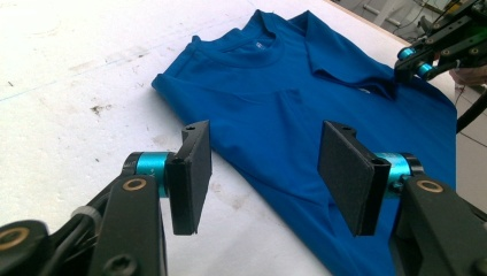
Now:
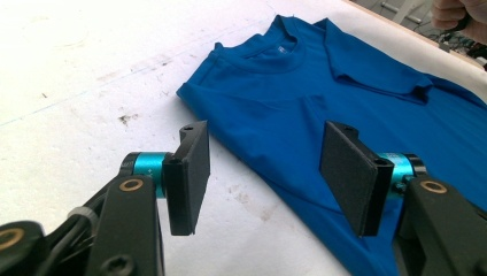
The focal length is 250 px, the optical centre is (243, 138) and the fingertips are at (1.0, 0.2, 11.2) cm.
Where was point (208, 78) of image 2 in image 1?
[185, 70]
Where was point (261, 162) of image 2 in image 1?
[234, 153]
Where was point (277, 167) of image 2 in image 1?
[250, 157]
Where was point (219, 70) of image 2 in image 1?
[196, 63]
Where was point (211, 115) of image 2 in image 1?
[187, 107]
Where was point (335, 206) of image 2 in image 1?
[308, 195]
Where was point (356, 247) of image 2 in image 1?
[323, 233]
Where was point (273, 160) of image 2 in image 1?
[247, 151]
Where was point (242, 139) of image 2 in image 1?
[217, 131]
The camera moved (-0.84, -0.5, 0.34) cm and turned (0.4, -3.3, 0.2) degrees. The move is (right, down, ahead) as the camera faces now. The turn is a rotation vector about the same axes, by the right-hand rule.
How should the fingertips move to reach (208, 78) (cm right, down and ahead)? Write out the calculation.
Same point in image 1: (185, 70)
Lens distortion: small
Corrected for the turn = (185, 70) rotated by (-0.4, 3.3, -0.2) degrees = (200, 73)
Parallax in x = 200 - 208 = -8 px, too small to triangulate
Depth ≈ 22.5 cm
Right of the camera = (x - centre x) · depth / focal length = (208 - 243) · 22.5 / 250 = -3.1 cm
Down from the camera = (y - centre y) · depth / focal length = (78 - 138) · 22.5 / 250 = -5.4 cm
Offset = (right, down, depth) - fingertips = (-3.1, -5.4, 22.5) - (1.0, 0.2, 11.2) = (-4.1, -5.6, 11.3) cm
Is that point where the fingertips would close? no
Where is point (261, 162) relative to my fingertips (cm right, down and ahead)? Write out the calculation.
Same point in image 1: (234, 153)
Lens distortion: small
Corrected for the turn = (234, 153) rotated by (-0.4, 3.3, -0.2) degrees = (248, 155)
Parallax in x = 248 - 261 = -13 px
Pixels from centre = 248 - 243 = 5 px
Depth = (focal length · move right - pixels from centre · move ahead) / parallax = (250 · (-0.84) - 5 · 0.34) / (-13) = (-210 - 1.7) / (-13) = -211.7 / (-13) = 16.3 cm
Right of the camera = (x - centre x) · depth / focal length = (261 - 243) · 16.3 / 250 = 1.2 cm
Down from the camera = (y - centre y) · depth / focal length = (162 - 138) · 16.3 / 250 = 1.6 cm
Offset = (right, down, depth) - fingertips = (1.2, 1.6, 16.3) - (1.0, 0.2, 11.2) = (0.2, 1.4, 5.1) cm
Is that point where the fingertips would close? no
